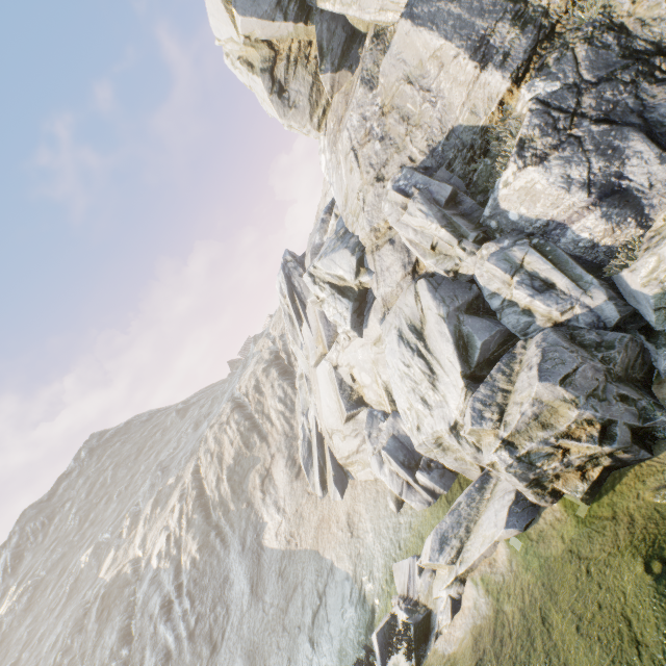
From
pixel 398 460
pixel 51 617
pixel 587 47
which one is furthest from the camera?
pixel 51 617

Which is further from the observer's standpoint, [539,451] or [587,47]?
[587,47]

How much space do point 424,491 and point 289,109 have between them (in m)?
20.0

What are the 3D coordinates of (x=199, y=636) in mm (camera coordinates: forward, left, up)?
(22906, 9198, -20866)

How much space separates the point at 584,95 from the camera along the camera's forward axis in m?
7.96

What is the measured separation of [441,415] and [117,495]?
8081cm

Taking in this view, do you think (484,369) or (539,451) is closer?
(539,451)

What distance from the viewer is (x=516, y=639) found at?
21.7ft

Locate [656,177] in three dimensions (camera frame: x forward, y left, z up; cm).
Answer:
(704, -683, 329)

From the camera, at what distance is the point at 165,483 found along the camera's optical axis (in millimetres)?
49281

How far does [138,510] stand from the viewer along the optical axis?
5128 centimetres

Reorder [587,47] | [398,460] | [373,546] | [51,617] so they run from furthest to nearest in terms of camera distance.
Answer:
1. [51,617]
2. [373,546]
3. [398,460]
4. [587,47]

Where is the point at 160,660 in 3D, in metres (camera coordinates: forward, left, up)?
(23.38, 12.09, -22.97)

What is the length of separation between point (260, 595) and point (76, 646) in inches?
1192

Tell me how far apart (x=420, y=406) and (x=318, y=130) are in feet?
53.5

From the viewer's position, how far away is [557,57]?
27.5 feet

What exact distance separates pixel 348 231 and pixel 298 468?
18071mm

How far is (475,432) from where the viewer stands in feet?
27.3

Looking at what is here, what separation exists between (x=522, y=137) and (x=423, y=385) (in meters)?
7.63

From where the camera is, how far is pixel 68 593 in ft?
158

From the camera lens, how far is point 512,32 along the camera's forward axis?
908 centimetres

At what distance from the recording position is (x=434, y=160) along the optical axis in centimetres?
1168

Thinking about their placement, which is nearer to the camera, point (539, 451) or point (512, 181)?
point (539, 451)
